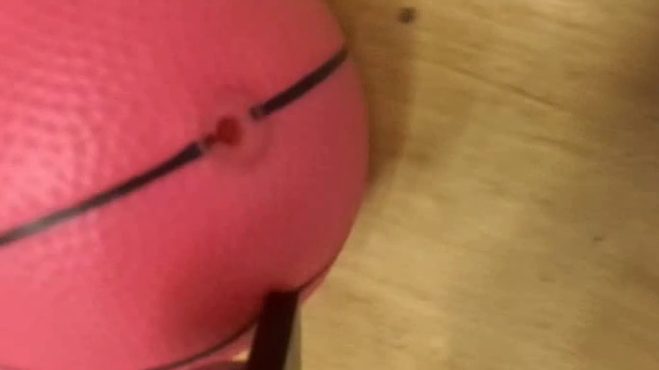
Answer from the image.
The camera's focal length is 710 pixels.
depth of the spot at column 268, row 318 Around 14.1 centimetres.
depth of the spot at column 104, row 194 Around 13.0 centimetres.
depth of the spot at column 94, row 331 Around 14.0 centimetres.
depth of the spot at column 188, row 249 Around 13.9 centimetres.
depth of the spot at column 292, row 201 Around 15.1 centimetres.
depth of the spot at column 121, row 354 Around 14.5 centimetres.
